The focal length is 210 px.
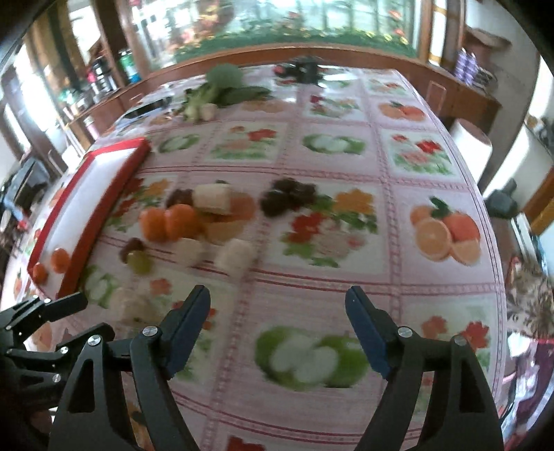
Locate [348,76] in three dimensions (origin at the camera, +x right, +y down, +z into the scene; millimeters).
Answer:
(176, -372, 391)

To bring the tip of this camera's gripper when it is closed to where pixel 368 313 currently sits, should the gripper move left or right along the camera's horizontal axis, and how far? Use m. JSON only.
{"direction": "right", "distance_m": 0.041}

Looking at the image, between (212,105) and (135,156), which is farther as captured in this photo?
(212,105)

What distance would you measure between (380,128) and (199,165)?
0.863 feet

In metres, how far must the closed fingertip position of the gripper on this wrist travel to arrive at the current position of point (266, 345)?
0.05

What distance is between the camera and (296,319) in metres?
0.15

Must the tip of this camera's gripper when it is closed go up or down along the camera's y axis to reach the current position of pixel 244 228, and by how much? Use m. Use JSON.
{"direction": "up", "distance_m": 0.039}

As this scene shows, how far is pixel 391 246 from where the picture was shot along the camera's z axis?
16.8 cm

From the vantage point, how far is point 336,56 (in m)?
0.83

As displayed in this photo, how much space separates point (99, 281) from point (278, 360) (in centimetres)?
21.8

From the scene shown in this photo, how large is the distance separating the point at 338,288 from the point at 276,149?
0.19 m

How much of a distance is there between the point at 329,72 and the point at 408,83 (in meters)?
0.20

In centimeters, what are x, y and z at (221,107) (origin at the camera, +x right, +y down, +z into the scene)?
(-10.2, -23.9, 35.1)

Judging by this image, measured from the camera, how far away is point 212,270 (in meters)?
0.18

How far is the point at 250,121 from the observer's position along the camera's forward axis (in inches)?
11.98

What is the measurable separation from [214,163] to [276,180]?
91 millimetres

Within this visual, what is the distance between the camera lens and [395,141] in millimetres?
240

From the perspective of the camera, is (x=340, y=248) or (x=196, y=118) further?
(x=196, y=118)

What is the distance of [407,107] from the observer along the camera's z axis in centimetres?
28.5

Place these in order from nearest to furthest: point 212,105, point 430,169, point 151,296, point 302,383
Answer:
point 302,383, point 151,296, point 430,169, point 212,105

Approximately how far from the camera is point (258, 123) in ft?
0.98

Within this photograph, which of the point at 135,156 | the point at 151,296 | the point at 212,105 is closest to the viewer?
the point at 151,296

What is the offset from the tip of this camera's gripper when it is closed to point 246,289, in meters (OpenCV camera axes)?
(-0.025, 0.011, 0.039)

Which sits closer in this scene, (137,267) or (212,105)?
(137,267)

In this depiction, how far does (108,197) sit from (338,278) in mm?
299

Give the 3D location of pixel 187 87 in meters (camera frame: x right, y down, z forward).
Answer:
(-0.250, -0.409, 0.470)

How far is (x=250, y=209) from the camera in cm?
21.1
